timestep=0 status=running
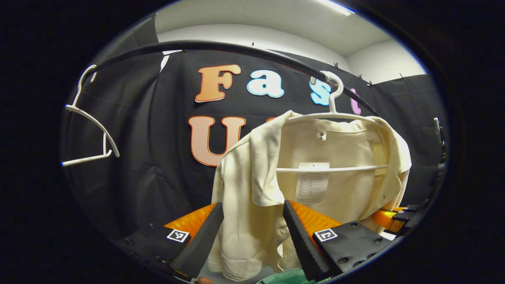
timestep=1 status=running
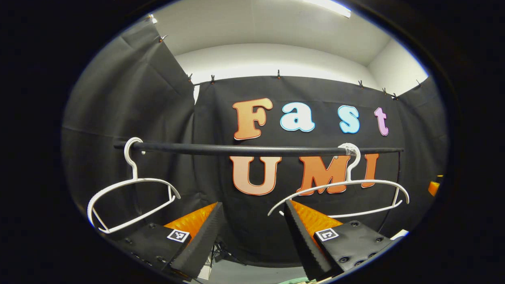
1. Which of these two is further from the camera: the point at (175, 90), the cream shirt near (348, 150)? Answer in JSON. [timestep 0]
{"result": "point at (175, 90)"}
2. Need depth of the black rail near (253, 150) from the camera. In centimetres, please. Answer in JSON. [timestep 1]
{"result_cm": 20.0}
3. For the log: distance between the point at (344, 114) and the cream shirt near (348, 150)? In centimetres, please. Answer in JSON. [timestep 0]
{"result_cm": 6.9}
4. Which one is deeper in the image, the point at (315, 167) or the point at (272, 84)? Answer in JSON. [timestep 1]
{"result": "point at (272, 84)"}
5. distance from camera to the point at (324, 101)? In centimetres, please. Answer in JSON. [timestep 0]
{"result_cm": 80.9}
